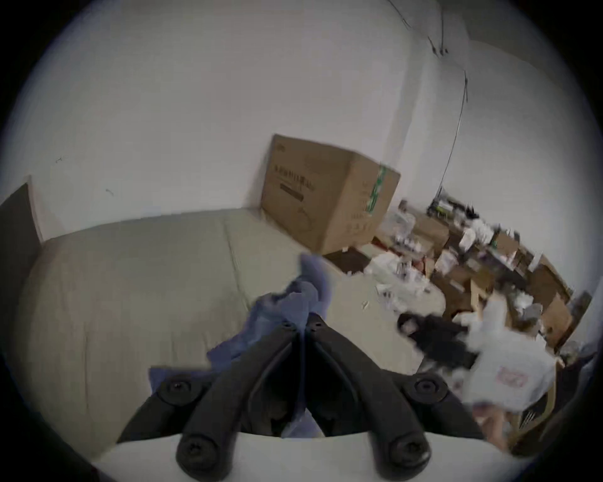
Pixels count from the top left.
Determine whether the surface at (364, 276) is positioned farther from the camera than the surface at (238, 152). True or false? False.
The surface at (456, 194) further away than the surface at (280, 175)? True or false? True.
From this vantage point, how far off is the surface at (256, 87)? It's 71.9 cm away.
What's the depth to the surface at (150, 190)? It's about 67.8 cm away.
